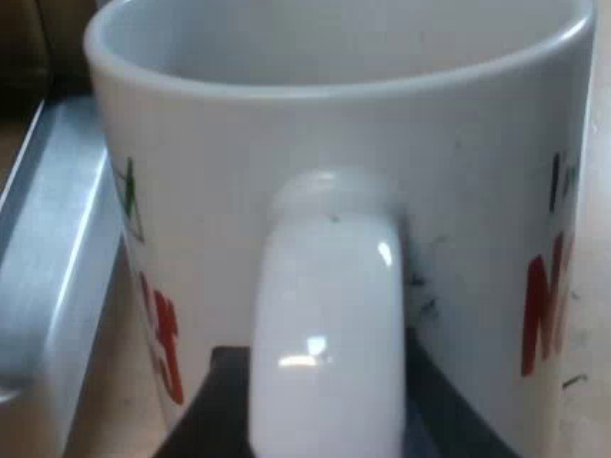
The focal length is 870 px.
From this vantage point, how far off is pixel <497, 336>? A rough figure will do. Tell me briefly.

From the lens, pixel <497, 336> is about 14 centimeters away.

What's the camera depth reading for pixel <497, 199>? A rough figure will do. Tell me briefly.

The distance from the camera to pixel <497, 199> is 13 centimeters.

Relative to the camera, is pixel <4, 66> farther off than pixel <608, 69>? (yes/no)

No.

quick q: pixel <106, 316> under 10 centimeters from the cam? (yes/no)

No.

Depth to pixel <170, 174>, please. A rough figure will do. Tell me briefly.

Pixel <170, 174> lies at roughly 13 centimeters from the camera.

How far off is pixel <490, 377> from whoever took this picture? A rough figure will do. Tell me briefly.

Pixel <490, 377> sits 15 centimeters from the camera.

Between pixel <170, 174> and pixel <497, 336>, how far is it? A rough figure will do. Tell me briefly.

The direct distance between pixel <497, 336> and pixel <170, 174> works out to 6 centimeters.

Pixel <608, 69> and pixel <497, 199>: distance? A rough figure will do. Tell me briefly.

The straight-line distance between pixel <608, 69> and pixel <497, 199> is 29 centimeters.

